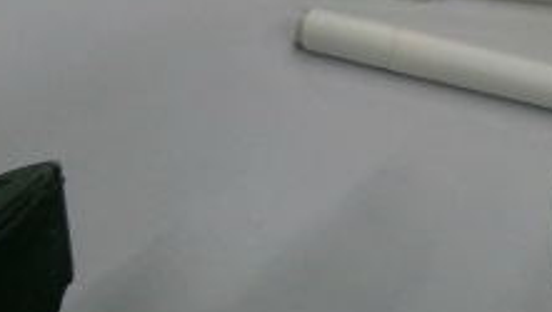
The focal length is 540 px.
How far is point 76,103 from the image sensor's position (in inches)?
5.67

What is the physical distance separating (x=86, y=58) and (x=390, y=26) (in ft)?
0.292

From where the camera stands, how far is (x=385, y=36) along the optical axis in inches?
6.20

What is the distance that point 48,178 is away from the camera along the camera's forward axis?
8.1cm

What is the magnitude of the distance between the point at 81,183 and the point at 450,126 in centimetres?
10.2

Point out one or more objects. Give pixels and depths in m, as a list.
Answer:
- white pen (538, 83): 0.158 m

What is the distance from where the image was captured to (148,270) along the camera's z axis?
12.2cm

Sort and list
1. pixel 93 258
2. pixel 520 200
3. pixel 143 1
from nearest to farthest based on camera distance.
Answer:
pixel 93 258 < pixel 520 200 < pixel 143 1

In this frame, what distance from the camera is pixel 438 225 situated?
0.456 feet

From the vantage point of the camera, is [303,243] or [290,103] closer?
[303,243]

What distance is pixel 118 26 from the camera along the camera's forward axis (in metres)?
0.161

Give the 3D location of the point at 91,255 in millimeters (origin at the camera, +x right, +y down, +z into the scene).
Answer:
(-42, 23, 122)

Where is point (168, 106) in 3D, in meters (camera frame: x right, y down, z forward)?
(-0.030, -0.014, 0.148)

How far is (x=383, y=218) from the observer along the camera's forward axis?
0.138m

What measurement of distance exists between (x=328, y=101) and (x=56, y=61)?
3.08 inches

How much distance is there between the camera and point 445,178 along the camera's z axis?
0.147 metres

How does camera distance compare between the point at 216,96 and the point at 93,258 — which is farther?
the point at 216,96

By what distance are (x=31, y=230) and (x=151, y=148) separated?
0.216 ft
